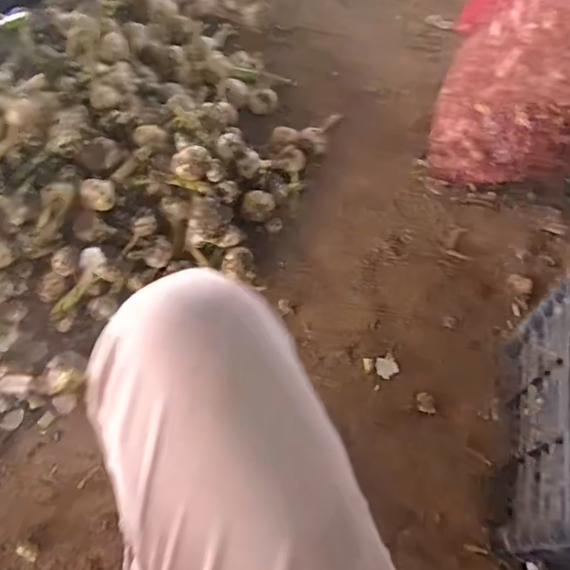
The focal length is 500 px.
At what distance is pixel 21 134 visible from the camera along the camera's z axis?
0.722m

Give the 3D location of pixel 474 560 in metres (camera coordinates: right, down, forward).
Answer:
(0.223, 0.325, 0.619)

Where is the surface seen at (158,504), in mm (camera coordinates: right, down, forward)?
(-80, 138, 319)

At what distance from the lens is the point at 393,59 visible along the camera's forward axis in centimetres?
109.0

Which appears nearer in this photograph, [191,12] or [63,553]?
[63,553]

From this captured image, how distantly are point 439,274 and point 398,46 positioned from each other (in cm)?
59.2

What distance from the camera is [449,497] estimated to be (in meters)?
0.653

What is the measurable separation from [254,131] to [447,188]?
1.521 ft

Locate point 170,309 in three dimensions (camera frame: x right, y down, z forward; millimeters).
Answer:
(-75, 15, 324)

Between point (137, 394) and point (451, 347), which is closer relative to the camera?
point (137, 394)

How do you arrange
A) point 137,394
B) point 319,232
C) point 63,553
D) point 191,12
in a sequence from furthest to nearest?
point 191,12, point 319,232, point 63,553, point 137,394

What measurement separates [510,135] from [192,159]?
52.1 centimetres

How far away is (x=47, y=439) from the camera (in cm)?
70.7

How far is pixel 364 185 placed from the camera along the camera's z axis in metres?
0.880

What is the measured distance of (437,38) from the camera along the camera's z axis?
109.8 cm

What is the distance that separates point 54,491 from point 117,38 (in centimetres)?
77.8

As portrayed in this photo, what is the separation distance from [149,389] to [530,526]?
43.2cm

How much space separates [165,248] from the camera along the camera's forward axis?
0.766 metres

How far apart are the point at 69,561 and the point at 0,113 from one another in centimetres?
60.9

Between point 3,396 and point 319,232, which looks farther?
point 319,232

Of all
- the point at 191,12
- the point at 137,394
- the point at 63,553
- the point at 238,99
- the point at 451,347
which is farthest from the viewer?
the point at 191,12

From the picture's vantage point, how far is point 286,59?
109.1 centimetres

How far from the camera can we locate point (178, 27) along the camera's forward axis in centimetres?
105.3
